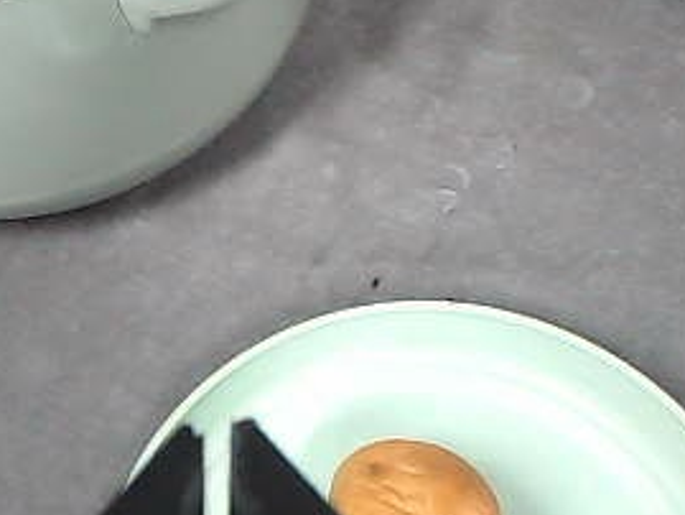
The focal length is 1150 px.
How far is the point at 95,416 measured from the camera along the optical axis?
41.6cm

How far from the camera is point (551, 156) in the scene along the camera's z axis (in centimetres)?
45.9

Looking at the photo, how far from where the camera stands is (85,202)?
17.35 inches

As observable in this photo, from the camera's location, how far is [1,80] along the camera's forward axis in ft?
1.23

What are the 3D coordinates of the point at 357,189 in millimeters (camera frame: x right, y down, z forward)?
(6, -27, 459)

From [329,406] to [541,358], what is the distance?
7.2cm

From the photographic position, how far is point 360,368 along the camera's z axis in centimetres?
40.1

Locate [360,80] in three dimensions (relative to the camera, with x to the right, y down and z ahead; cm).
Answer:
(0.8, -7.5, 49.0)

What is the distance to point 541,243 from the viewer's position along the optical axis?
0.44 meters

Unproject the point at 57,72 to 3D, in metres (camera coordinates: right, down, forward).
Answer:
(-0.096, -0.062, 0.380)

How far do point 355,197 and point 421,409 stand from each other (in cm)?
9.7

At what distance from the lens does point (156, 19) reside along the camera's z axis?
1.244 feet

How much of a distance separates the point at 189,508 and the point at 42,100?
30.5 centimetres

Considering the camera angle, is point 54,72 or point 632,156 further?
point 632,156

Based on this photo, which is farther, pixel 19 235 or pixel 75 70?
pixel 19 235

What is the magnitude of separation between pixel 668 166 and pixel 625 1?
0.09 meters

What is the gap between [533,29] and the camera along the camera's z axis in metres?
0.49

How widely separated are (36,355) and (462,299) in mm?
161

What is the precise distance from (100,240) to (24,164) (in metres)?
0.06

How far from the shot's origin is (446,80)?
1.590 feet
